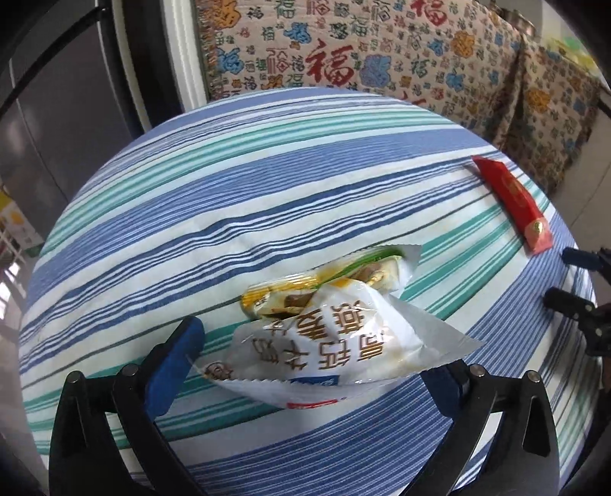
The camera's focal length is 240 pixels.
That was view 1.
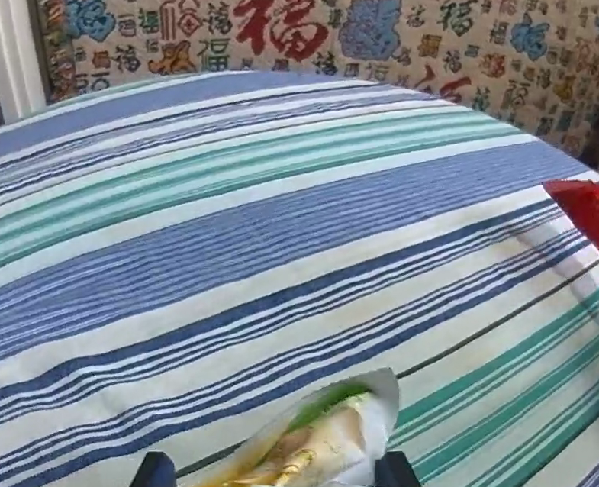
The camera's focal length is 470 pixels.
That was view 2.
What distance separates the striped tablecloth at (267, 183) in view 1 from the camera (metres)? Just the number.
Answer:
0.198
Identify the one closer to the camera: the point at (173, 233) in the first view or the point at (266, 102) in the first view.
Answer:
point at (173, 233) in the first view
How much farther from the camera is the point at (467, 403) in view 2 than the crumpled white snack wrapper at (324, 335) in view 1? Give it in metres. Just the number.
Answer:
0.114
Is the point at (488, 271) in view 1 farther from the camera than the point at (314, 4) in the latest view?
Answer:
no
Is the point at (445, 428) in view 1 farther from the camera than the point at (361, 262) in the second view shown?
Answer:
no
